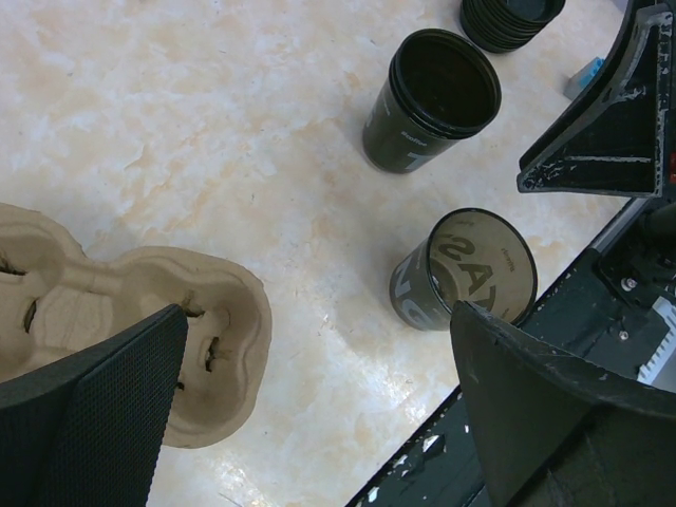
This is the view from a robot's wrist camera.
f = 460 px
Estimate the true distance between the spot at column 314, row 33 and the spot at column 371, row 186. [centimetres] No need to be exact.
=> 17 centimetres
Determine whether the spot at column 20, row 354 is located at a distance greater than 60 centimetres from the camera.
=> No
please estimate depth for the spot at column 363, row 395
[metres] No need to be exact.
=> 0.36 metres
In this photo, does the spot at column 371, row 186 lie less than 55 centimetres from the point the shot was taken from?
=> Yes
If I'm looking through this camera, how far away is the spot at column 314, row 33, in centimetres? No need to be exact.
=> 45 centimetres
